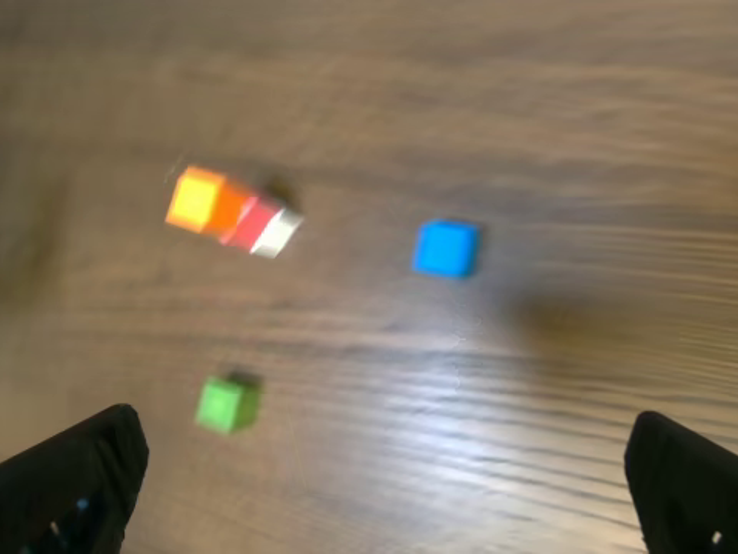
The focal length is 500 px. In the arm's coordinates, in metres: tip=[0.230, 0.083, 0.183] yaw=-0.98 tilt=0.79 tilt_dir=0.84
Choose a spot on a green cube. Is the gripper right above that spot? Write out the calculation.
Green cube: pixel (228, 397)
Going straight down, the gripper lands at: (498, 385)
Offset right in the picture ≈ -0.169 m
Offset up in the picture ≈ -0.011 m
Picture right, in the arm's axes = (cos(yaw), sin(yaw)) = (cos(-0.98), sin(-0.98)) = (0.557, -0.830)
Picture up, in the arm's axes = (-sin(yaw), cos(yaw)) = (0.830, 0.557)
Move = offset right · picture right + offset up · picture up = -0.169 · (0.557, -0.830) + (-0.011) · (0.830, 0.557) = (-0.103, 0.134) m
Goal = tip + move = (0.230, 0.083) + (-0.103, 0.134) = (0.127, 0.217) m
Length of the move = √((-0.103)² + 0.134²) = 0.169 m
Lined up (within 0.02 m)? 0.169 ≥ 0.02, so no
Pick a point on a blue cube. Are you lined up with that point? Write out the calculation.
Blue cube: pixel (448, 237)
Going straight down, the gripper lands at: (498, 385)
Offset right in the picture ≈ -0.024 m
Offset up in the picture ≈ 0.084 m
Picture right, in the arm's axes = (cos(yaw), sin(yaw)) = (cos(-0.98), sin(-0.98)) = (0.557, -0.830)
Picture up, in the arm's axes = (-sin(yaw), cos(yaw)) = (0.830, 0.557)
Move = offset right · picture right + offset up · picture up = -0.024 · (0.557, -0.830) + 0.084 · (0.830, 0.557) = (0.056, 0.067) m
Goal = tip + move = (0.230, 0.083) + (0.056, 0.067) = (0.286, 0.150) m
Length of the move = √(0.056² + 0.067²) = 0.087 m
Lined up (within 0.02 m)? 0.087 ≥ 0.02, so no
